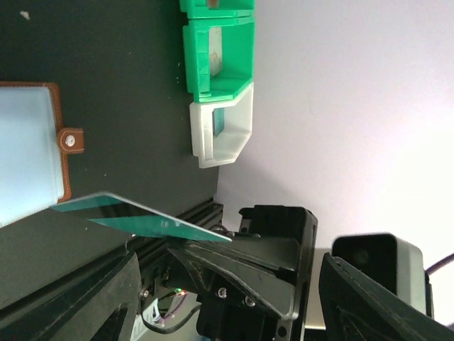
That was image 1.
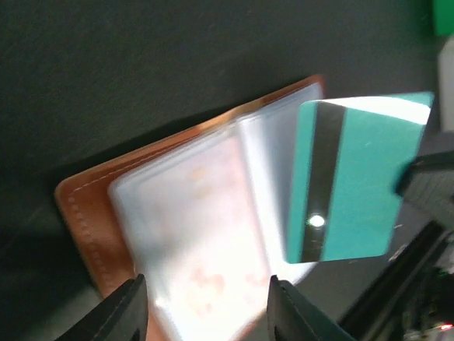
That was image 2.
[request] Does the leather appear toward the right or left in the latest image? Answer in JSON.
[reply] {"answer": "left"}
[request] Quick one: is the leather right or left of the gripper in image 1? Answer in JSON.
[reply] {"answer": "left"}
